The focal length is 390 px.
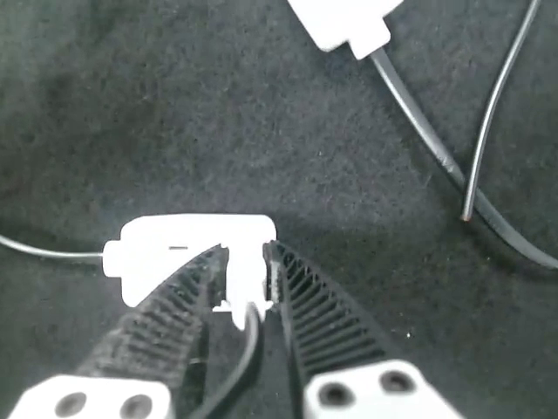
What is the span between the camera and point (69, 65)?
128mm

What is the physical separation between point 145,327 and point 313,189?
7.0cm

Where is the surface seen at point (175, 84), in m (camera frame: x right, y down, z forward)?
(-0.032, -0.039, 0.129)

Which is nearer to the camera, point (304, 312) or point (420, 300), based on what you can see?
point (304, 312)

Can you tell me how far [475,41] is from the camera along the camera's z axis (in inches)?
4.96

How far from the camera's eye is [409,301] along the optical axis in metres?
0.142

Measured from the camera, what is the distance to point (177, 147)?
0.435 ft

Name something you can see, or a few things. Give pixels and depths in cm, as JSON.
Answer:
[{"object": "held white connector", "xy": [187, 249], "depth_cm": 12.7}]

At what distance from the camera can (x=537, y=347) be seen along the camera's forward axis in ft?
0.476

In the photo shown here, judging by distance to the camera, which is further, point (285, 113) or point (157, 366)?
point (285, 113)

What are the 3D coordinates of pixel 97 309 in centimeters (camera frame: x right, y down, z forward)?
(-6.4, 3.8, 14.4)

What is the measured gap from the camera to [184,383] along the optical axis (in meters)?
0.080

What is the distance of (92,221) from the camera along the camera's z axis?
5.42 inches

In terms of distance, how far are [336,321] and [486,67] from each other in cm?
9.5

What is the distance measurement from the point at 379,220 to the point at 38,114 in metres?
0.119

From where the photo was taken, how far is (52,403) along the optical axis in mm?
70
